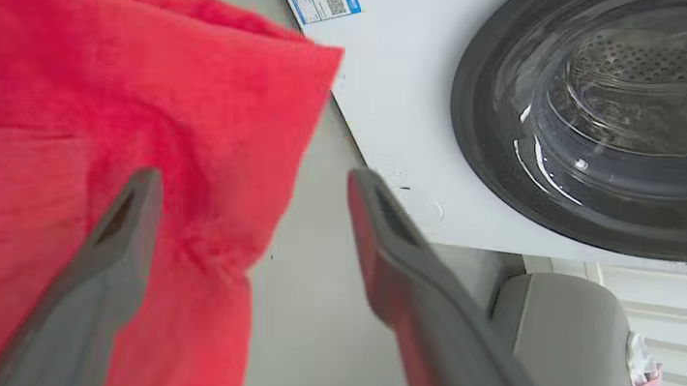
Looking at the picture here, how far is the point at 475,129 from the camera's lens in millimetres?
720

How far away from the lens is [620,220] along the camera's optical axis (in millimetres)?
792

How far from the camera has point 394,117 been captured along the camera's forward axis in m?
0.77

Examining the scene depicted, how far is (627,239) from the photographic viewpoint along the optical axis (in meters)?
0.79

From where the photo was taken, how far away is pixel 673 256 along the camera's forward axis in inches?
29.86

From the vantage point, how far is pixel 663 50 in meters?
0.58

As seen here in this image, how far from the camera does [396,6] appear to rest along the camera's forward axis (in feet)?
2.23

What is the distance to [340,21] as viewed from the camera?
2.359 feet

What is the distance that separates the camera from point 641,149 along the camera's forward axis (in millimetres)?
700

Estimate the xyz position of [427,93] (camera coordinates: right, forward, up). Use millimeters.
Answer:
(118, 717, 147)
